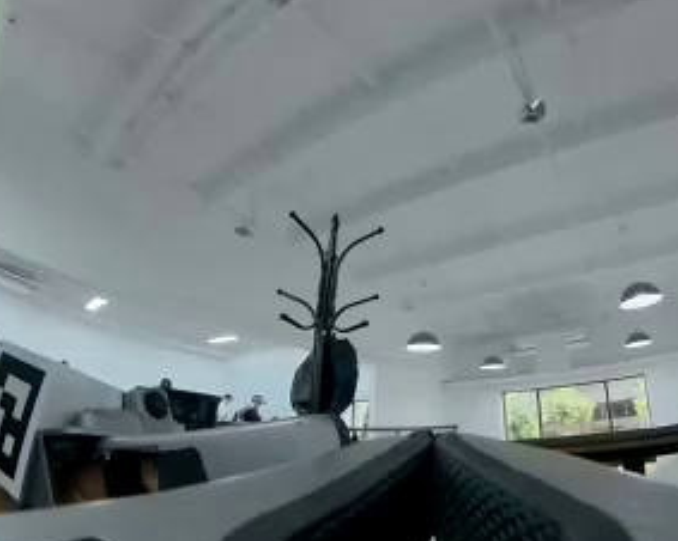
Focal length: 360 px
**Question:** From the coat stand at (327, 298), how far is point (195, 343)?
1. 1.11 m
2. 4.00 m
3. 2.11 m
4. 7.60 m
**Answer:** 4. 7.60 m

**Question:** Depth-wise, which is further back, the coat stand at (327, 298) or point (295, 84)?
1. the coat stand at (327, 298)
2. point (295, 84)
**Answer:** 2. point (295, 84)

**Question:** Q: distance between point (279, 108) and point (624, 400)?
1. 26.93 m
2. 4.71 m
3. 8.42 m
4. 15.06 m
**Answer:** 3. 8.42 m

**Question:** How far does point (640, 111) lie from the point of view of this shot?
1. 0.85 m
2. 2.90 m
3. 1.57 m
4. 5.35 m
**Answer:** 2. 2.90 m

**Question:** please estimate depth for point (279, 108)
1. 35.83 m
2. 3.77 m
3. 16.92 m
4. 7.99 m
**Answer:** 2. 3.77 m

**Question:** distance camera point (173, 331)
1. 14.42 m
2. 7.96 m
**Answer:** 2. 7.96 m

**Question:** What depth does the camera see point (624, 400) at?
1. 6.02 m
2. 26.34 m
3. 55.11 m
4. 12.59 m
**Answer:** 1. 6.02 m

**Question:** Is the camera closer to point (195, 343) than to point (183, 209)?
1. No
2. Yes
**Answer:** 1. No

